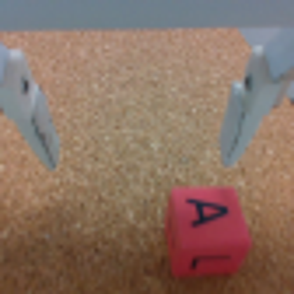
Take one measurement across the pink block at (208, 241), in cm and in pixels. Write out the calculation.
Real size ≈ 4.2 cm
Edge pixels: (208, 190), (208, 271)
Size in the image = 271 - 190 = 81 px
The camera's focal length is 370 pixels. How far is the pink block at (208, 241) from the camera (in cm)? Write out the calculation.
Depth = focal length × real size / size in the image = 370 × 4.2 / 81 = 19.2 cm
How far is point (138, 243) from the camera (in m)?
0.213
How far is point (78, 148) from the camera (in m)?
0.257
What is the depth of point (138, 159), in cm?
25.7
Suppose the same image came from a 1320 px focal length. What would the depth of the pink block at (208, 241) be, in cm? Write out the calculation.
Depth = focal length × real size / size in the image = 1320 × 4.2 / 81 = 68.4 cm
